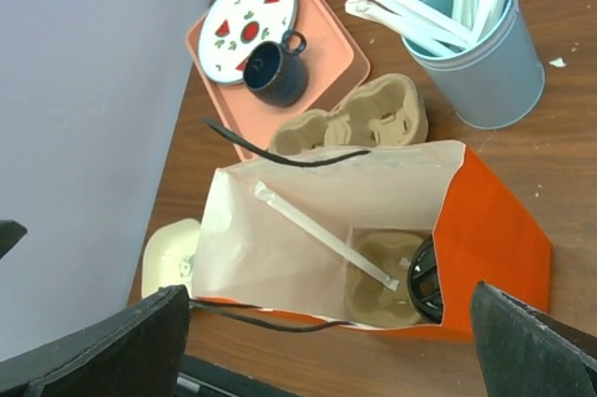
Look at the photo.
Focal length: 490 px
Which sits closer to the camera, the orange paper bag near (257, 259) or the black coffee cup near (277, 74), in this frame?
The orange paper bag.
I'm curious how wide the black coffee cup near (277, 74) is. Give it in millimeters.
89 mm.
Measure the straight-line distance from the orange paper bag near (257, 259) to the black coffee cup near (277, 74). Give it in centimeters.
33.1 cm.
